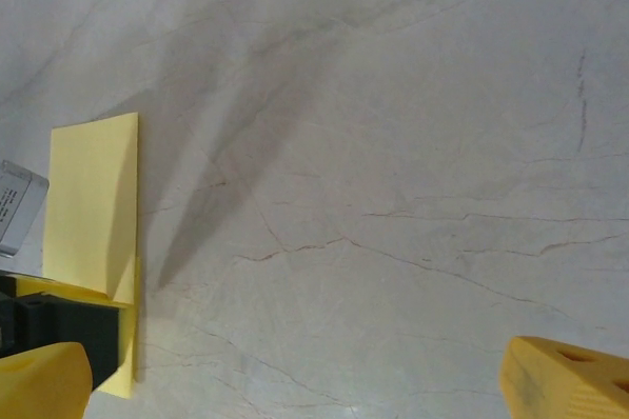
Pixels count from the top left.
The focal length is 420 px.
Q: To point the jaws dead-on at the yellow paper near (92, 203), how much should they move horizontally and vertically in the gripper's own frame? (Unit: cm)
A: The alignment correction needed for the yellow paper near (92, 203) in the tool frame is 14.3 cm to the left and 5.6 cm down.
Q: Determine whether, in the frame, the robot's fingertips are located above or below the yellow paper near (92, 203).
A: In the frame, the robot's fingertips are below the yellow paper near (92, 203).
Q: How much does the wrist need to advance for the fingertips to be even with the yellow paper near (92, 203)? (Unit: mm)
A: Projected onto the approach axis, the distance from the fingertips to the yellow paper near (92, 203) comes to 199 mm.
